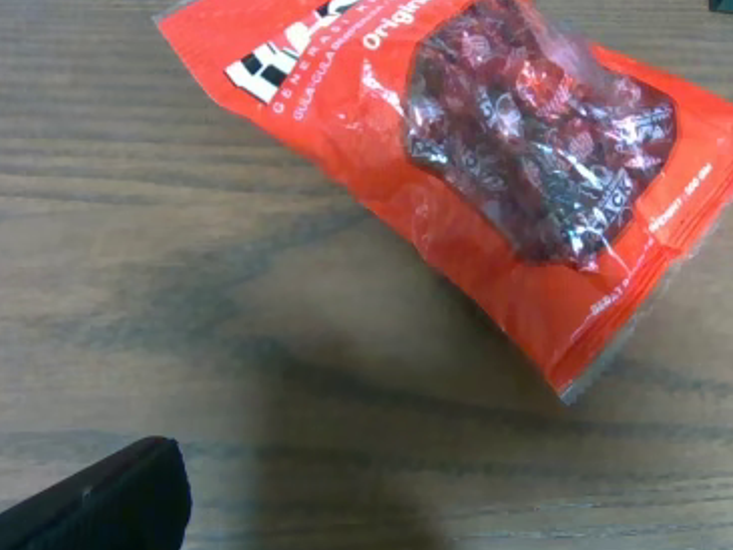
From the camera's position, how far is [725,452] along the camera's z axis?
179 millimetres

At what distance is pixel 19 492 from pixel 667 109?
21.1 centimetres

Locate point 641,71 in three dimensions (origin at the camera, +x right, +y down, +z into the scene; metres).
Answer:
(0.085, -0.063, 0.188)

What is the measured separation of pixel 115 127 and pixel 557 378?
165mm

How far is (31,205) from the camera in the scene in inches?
8.82

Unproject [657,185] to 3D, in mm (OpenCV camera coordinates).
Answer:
(82, -25, 173)

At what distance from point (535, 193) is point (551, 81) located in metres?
0.033

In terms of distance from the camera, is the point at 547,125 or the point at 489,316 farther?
the point at 489,316

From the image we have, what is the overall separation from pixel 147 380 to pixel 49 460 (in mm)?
32

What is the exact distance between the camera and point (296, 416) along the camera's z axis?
0.196 m

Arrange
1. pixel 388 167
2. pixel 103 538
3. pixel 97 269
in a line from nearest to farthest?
pixel 103 538
pixel 388 167
pixel 97 269

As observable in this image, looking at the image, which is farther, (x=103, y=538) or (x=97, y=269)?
(x=97, y=269)

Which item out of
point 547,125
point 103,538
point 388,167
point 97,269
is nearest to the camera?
point 103,538

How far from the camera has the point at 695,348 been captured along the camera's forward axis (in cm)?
18.9

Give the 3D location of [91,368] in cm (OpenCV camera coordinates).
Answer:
(-7.8, 2.7, 20.6)

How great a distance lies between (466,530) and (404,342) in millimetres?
56

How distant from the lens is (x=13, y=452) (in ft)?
0.659

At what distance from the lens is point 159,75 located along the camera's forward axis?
23.5 cm

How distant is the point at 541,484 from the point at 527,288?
5.7cm

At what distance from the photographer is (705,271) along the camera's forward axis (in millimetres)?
195

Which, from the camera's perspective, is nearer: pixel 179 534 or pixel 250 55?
pixel 179 534

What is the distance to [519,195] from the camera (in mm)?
176

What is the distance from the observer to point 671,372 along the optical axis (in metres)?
0.187
